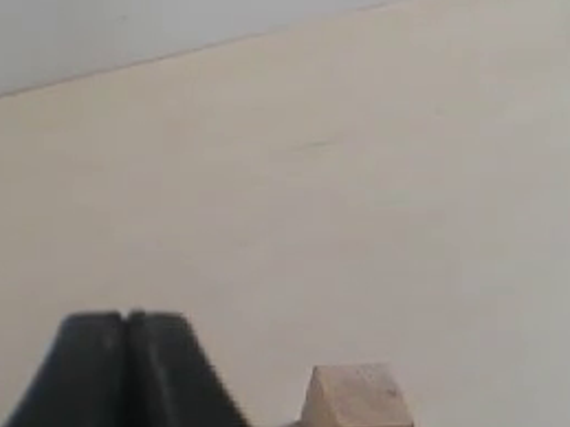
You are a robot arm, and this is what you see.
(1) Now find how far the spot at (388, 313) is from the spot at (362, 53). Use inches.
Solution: 11.5 inches
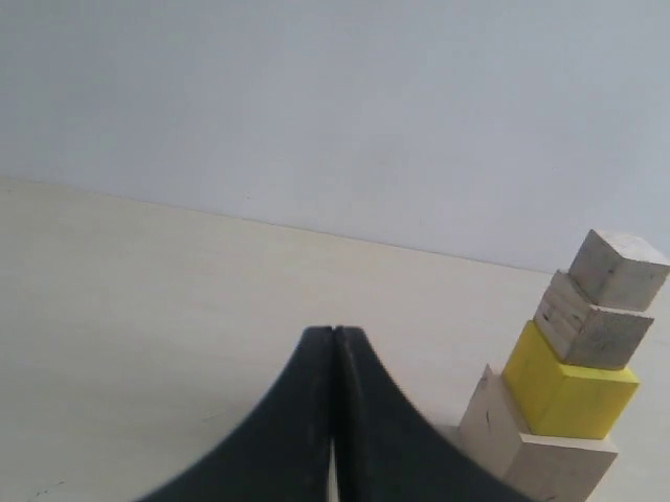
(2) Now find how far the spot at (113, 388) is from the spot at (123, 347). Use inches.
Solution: 1.9 inches
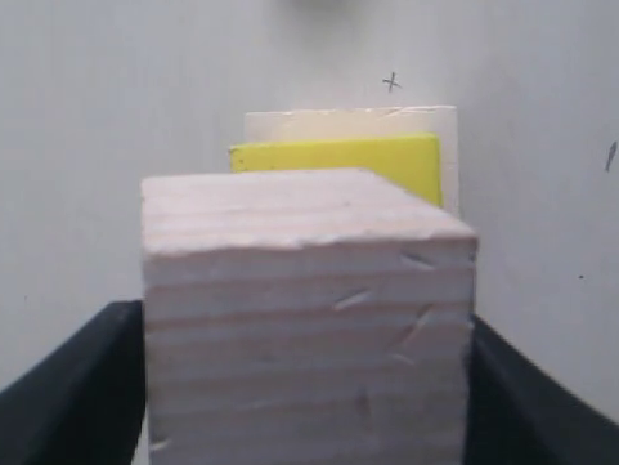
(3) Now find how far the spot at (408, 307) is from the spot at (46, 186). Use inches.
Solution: 11.7 inches
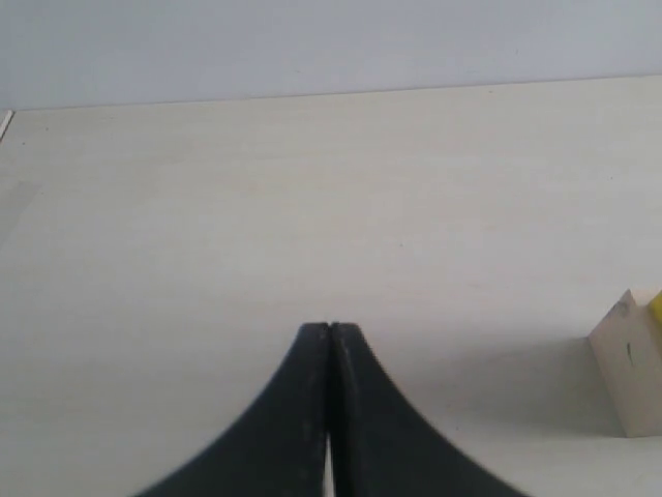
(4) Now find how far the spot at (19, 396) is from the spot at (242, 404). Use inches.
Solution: 7.2 inches
